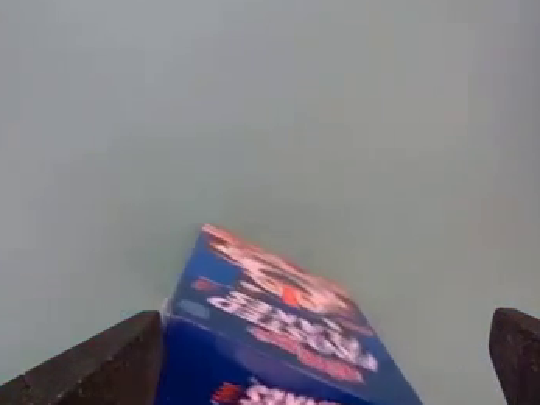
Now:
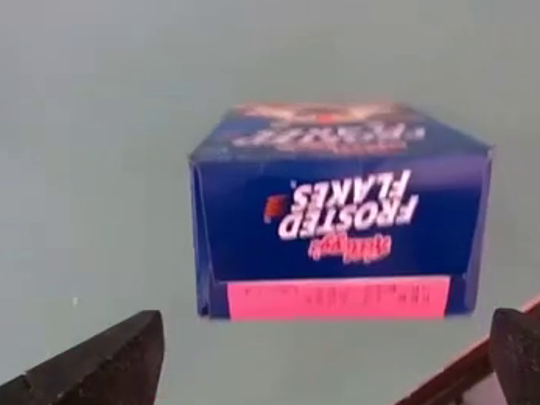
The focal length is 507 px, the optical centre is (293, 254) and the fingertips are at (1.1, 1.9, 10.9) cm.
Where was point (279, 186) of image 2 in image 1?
[239, 375]
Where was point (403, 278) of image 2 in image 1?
out of view
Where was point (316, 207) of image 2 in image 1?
out of view
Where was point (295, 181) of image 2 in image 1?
[256, 378]
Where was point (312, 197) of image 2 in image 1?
[264, 398]
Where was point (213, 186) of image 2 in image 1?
[183, 350]
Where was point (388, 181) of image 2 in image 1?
out of view
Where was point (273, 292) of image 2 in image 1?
out of view
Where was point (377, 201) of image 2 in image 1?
out of view
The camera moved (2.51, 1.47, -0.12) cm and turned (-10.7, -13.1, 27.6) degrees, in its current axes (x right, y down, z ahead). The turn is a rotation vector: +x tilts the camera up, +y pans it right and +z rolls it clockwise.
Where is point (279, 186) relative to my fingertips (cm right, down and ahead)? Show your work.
In image 1: (239, 375)
Lens distortion: small
With the camera's turn undone = (239, 375) rotated by (10.7, 13.1, -27.6) degrees = (390, 266)
Shift in x = 390 - 279 = 111 px
Pixels from centre = 390 - 293 = 97 px
Depth = (focal length * move right - pixels from centre * move ahead) / shift = (507 * 2.51 - 97 * (-0.12)) / 111 = (1272.57 - (-11.64)) / 111 = 1284.21 / 111 = 11.6 cm
Right of the camera = (x - centre x) * depth / focal length = (279 - 293) * 11.6 / 507 = -0.3 cm
Down from the camera = (y - centre y) * depth / focal length = (186 - 254) * 11.6 / 507 = -1.6 cm
Offset = (right, down, depth) - fingertips = (-0.3, -1.6, 11.6) - (1.1, 1.9, 10.9) = (-1.4, -3.5, 0.7) cm
Would closing now pinch that exact spot? no
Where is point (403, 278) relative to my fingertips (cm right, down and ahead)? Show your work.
In image 1: out of view, so can't triangulate
Depth by eye: about 11.3 cm
Right of the camera = (x - centre x) * depth / focal length = (403 - 293) * 11.3 / 507 = 2.5 cm
Down from the camera = (y - centre y) * depth / focal length = (278 - 254) * 11.3 / 507 = 0.5 cm
Offset = (right, down, depth) - fingertips = (2.5, 0.5, 11.3) - (1.1, 1.9, 10.9) = (1.4, -1.4, 0.4) cm
Would closing now pinch that exact spot? maybe
